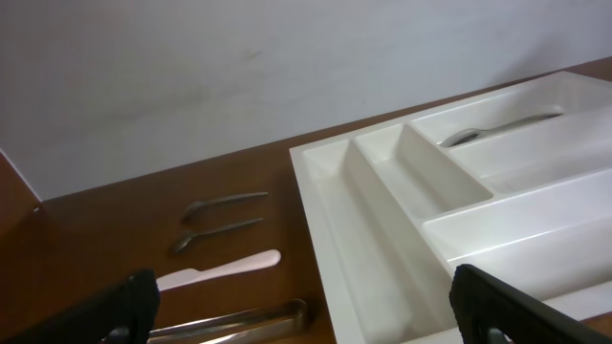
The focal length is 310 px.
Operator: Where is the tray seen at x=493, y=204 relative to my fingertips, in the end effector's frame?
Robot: 16.5 centimeters to the right; 7.3 centimeters down; 16.2 centimeters forward.
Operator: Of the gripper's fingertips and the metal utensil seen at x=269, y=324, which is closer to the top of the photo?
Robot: The gripper's fingertips.
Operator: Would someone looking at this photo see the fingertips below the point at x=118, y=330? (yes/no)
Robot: No.
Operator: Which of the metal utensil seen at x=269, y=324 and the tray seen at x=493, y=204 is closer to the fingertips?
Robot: The metal utensil.
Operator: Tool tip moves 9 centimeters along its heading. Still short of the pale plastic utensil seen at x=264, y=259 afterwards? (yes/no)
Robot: Yes.
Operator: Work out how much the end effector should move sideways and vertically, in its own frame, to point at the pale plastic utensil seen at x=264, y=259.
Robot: 4.7 centimeters to the left; 16.5 centimeters down.
